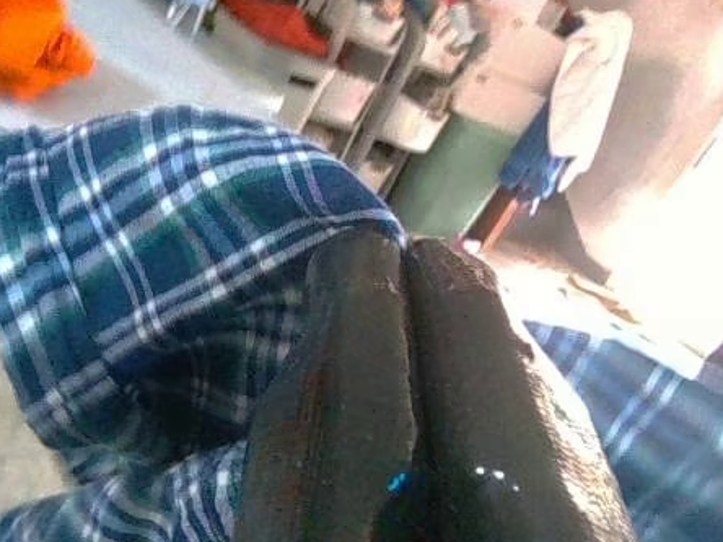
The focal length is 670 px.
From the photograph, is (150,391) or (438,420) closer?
(438,420)

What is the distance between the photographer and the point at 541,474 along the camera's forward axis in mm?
55

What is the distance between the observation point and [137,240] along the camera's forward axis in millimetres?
104

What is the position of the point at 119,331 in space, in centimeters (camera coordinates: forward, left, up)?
(10.2, 3.7, -0.9)

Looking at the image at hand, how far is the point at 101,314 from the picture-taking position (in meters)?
0.10

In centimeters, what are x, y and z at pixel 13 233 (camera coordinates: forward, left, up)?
(10.8, 5.7, 0.6)

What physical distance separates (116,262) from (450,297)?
2.25 inches

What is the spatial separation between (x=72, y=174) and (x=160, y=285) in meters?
0.03

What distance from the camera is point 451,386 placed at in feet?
0.21

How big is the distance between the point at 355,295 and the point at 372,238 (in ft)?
0.05

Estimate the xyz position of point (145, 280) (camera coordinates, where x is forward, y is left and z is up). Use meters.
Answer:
(0.103, 0.034, -0.001)

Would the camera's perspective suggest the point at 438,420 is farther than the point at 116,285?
No

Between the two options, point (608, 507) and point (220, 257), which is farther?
point (220, 257)

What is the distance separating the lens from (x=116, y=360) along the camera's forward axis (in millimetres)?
102

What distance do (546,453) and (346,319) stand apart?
0.072 ft

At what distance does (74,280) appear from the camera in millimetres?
105

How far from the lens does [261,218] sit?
10.1 cm

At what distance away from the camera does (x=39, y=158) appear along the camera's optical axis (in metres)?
0.11

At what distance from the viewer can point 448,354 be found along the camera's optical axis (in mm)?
67
